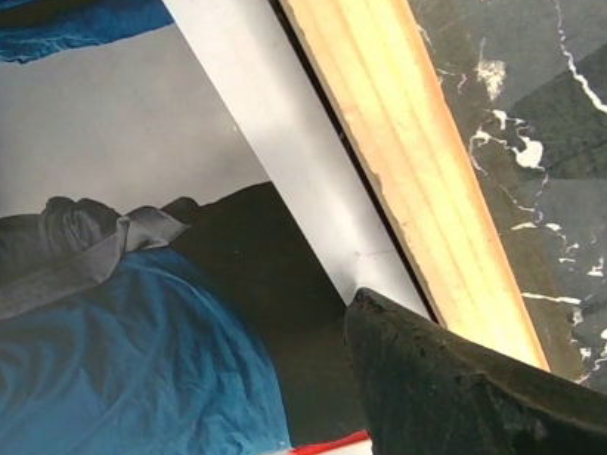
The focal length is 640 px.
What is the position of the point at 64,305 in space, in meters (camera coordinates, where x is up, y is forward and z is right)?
(-0.019, 0.144, -0.056)

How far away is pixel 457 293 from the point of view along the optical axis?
6.47 inches

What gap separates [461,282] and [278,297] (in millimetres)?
44

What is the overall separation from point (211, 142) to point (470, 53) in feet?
0.176

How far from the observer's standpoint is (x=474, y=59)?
136 millimetres

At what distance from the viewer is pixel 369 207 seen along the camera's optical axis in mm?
147

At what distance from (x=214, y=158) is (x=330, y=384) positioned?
0.075 metres

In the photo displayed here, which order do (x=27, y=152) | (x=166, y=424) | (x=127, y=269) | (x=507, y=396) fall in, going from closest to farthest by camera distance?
(x=507, y=396) → (x=27, y=152) → (x=127, y=269) → (x=166, y=424)

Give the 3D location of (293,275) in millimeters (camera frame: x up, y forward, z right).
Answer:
(-11, 153, -3)

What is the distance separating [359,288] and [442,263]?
0.064 ft

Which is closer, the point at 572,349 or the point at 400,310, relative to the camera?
the point at 400,310

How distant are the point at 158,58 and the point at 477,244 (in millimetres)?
85

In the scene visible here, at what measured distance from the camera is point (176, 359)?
0.160 meters

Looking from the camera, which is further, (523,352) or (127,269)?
(523,352)

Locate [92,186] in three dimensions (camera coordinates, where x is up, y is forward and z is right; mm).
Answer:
(9, 128, -44)

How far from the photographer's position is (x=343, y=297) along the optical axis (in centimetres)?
16.0

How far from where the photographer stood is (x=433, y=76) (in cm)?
13.2

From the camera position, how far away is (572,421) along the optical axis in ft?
0.262

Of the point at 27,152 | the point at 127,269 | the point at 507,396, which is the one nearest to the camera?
the point at 507,396

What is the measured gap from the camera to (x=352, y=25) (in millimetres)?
121

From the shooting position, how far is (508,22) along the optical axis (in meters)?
0.133

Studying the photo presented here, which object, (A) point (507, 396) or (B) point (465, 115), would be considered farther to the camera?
(B) point (465, 115)

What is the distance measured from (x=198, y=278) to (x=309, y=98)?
49 mm
